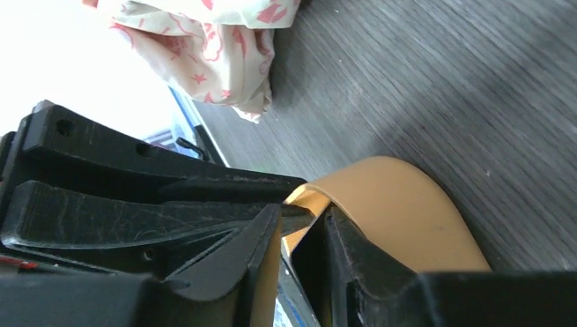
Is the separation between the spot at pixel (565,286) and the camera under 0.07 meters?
Yes.
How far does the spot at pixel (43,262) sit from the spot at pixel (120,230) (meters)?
~0.028 meters
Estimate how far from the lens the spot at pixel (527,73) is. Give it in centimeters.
The camera is 9.9 centimeters from the spot at pixel (527,73).
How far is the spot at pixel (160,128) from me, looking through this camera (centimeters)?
Close to 81.3 centimeters.
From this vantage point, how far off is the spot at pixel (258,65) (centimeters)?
It's roughly 20.9 centimeters from the lens.
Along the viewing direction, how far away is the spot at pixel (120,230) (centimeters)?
Approximately 15.3 centimeters.
